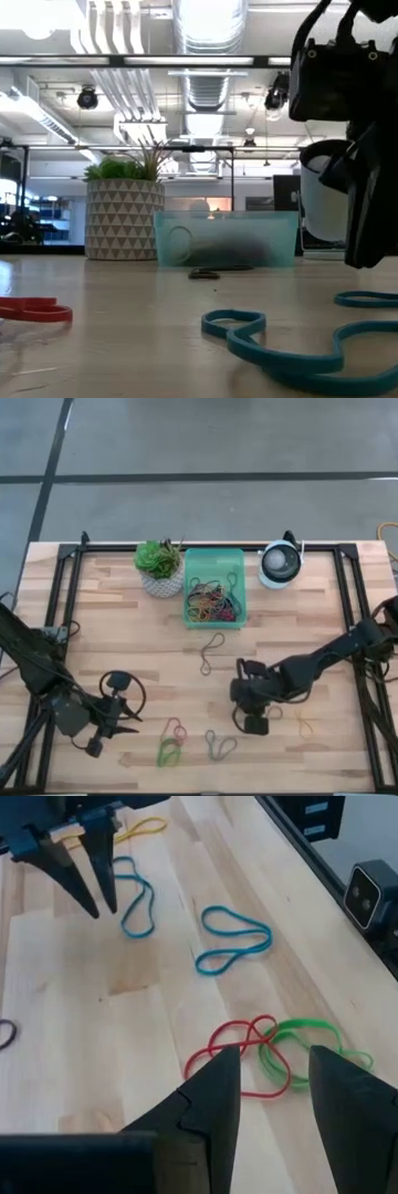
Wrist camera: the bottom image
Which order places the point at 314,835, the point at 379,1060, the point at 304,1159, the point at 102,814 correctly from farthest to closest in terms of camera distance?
1. the point at 314,835
2. the point at 102,814
3. the point at 379,1060
4. the point at 304,1159

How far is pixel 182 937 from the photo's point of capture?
0.340 m

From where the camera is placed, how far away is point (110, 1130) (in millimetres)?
241

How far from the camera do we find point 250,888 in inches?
14.61

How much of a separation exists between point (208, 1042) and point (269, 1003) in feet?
0.192

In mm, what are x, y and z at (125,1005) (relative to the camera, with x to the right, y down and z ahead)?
(-59, 9, 302)

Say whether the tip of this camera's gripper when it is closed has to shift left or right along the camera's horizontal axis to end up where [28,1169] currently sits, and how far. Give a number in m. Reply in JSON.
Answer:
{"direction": "left", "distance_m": 0.040}

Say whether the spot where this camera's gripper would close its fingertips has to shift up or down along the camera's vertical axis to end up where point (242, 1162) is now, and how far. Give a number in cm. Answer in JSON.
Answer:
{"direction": "down", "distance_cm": 8.2}

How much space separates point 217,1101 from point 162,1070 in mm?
197

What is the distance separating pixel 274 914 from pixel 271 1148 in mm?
215

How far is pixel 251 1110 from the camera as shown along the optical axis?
0.765 feet

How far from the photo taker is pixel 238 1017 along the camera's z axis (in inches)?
10.94

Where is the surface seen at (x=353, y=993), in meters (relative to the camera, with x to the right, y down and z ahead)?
(0.124, -0.001, 0.274)

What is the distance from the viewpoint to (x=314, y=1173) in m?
0.204

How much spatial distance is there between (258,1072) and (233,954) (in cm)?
11.5

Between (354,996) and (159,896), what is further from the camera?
(159,896)

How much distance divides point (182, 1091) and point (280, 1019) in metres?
0.207

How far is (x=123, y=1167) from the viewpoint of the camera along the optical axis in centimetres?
3.6

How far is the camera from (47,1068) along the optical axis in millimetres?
277

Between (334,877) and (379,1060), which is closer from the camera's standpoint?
(379,1060)

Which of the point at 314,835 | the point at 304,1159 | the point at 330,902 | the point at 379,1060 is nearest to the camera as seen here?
the point at 304,1159

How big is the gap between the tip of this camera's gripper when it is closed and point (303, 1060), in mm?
152

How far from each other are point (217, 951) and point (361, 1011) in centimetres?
13.3

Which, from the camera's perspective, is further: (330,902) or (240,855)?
(240,855)

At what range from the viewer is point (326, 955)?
0.302 metres

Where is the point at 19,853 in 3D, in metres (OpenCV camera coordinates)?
(-0.137, -0.110, 0.294)

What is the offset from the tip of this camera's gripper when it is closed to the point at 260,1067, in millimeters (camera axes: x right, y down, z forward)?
(20, 31, 143)
